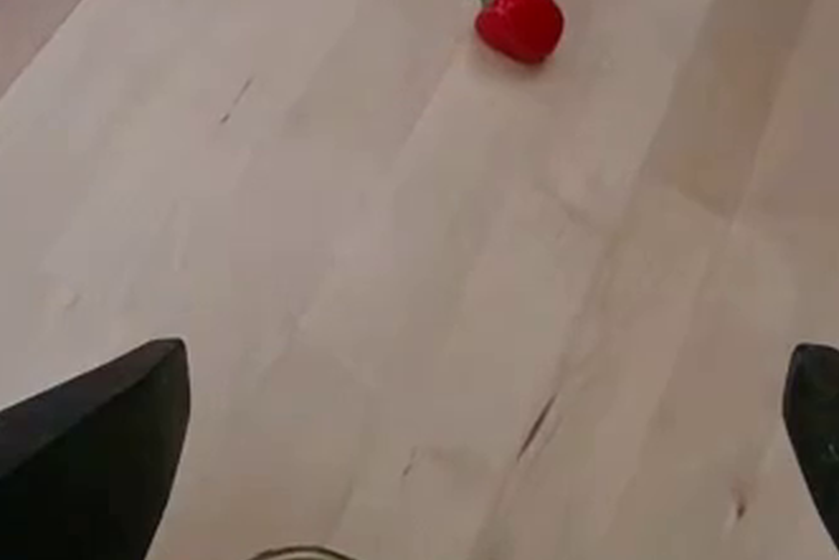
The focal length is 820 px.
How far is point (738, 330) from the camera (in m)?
0.341
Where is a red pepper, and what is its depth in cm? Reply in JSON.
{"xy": [520, 21], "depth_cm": 34.1}
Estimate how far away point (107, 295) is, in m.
0.293
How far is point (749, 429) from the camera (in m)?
0.328
